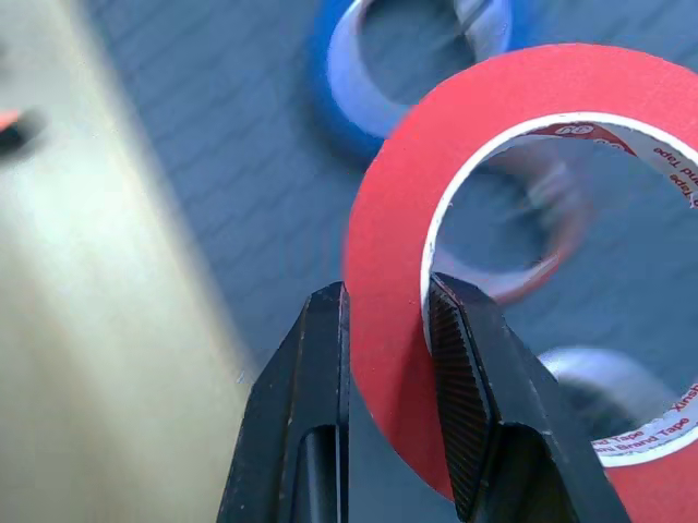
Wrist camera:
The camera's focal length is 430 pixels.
Looking through the camera, the point at x=507, y=104 is about 0.098 m away.
From where the picture was taken, the point at x=88, y=22 is about 0.291 m away.
The point at x=332, y=348 appears at a camera distance of 0.069 m.
Of the two, the point at x=490, y=318 and the point at x=538, y=109, the farther is the point at x=538, y=109.
Seen from the camera, the point at x=444, y=464 lies at a depth of 0.087 m.
The point at x=550, y=110 appears at a camera distance of 0.098 m.
The direct distance between the point at x=550, y=110 and the point at x=490, y=318 works out to 0.055 m.
The point at x=507, y=104 and the point at x=332, y=348 are 0.070 m apart.
